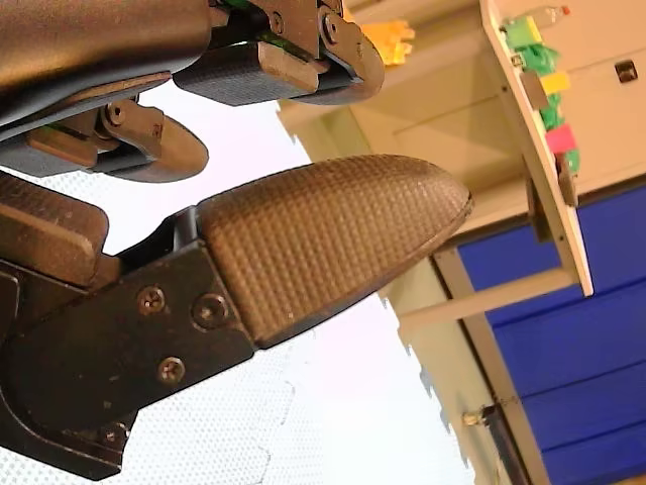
The image puts the spot at 615,153 at a depth of 2.06 metres.
Looking through the camera, the spot at 320,146 is about 1.97 metres away.
When the spot at 485,79 and the spot at 527,466 are compared by distance to the camera, the closer is the spot at 485,79.
